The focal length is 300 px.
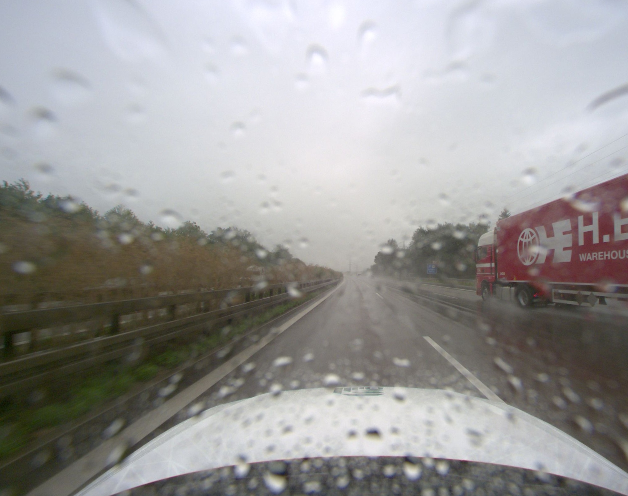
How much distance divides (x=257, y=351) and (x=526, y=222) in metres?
11.5

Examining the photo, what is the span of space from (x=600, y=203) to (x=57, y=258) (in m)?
12.1

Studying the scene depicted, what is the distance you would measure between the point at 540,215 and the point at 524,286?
2.97 m

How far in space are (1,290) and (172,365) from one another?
85.7 inches

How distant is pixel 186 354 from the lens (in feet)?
17.3

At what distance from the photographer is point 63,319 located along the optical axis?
12.7 feet

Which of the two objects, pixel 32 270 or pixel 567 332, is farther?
pixel 567 332

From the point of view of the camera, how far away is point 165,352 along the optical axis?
5631 mm

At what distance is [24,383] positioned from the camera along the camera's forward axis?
3153mm

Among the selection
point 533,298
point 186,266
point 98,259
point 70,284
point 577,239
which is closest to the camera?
point 70,284

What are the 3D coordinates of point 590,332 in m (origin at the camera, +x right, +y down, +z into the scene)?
(8.06, 2.43, 7.68)

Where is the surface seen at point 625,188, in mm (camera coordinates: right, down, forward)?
(8104, -1551, 6983)

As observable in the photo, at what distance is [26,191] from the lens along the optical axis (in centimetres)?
3396

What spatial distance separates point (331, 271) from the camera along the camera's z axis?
45369 mm

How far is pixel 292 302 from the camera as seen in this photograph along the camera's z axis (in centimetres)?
1412

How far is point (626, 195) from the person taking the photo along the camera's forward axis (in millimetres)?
6939

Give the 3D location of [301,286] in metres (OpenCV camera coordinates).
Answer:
(-0.82, 2.80, 22.33)

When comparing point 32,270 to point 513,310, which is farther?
point 513,310

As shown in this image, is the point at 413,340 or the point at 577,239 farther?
the point at 577,239

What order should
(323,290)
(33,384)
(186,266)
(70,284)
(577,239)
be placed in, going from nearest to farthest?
(33,384), (70,284), (186,266), (577,239), (323,290)

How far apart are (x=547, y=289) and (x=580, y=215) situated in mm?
2758

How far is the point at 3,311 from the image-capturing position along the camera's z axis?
401cm

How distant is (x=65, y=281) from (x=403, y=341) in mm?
5882
